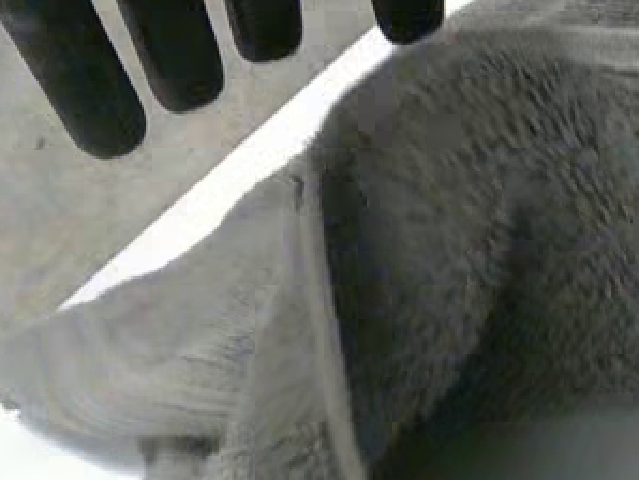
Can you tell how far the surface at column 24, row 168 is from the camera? 64.6 cm.
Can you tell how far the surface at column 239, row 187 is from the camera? 62.1 cm.
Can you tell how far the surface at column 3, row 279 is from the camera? 65.3 cm.
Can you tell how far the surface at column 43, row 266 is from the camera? 66.1 cm.
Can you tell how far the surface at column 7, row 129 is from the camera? 63.8 cm.
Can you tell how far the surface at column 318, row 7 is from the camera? 69.9 cm.
